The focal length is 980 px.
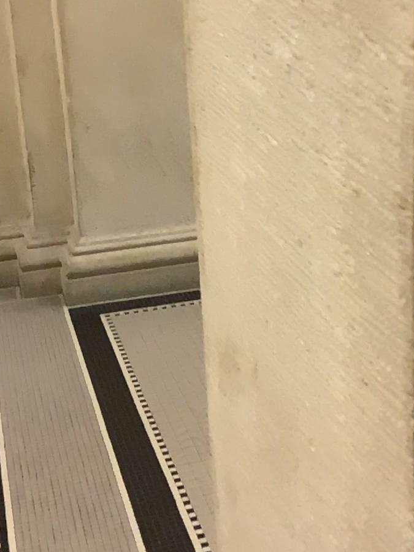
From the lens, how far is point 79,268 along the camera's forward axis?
440 centimetres

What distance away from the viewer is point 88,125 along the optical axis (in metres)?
4.16

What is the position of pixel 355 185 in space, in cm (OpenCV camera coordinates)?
(9, -6, 60)

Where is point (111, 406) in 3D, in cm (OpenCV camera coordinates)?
(-32, 44, 337)

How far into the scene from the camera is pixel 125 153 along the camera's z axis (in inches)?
165

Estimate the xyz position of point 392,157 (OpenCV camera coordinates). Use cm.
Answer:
(10, -6, 53)

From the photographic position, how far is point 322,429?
2.40ft

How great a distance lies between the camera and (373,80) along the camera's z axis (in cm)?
54

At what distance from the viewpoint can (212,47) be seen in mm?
869

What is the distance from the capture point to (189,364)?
3625 mm

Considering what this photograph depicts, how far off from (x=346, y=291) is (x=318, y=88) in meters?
0.13

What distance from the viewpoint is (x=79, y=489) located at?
2901mm

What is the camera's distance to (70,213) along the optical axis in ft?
14.2
